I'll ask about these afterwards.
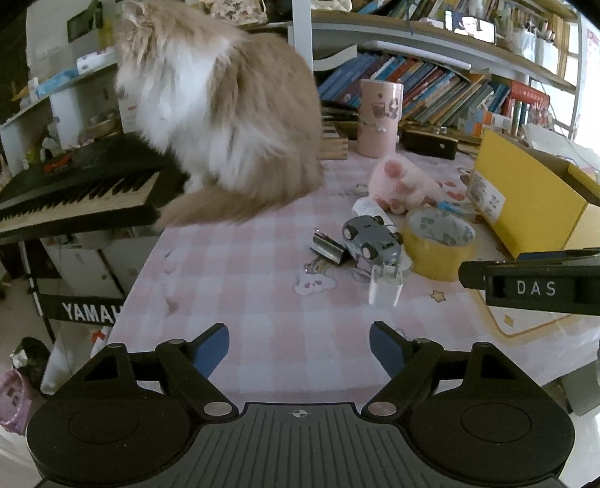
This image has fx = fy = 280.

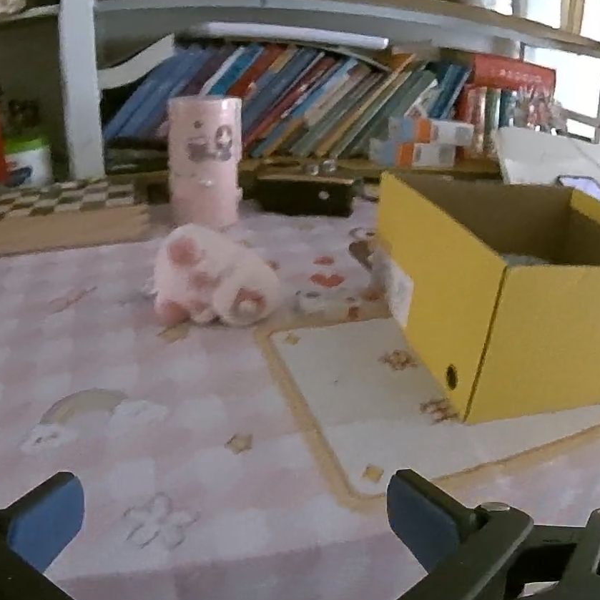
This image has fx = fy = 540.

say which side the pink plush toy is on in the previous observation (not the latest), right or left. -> right
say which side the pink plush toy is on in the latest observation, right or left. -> left
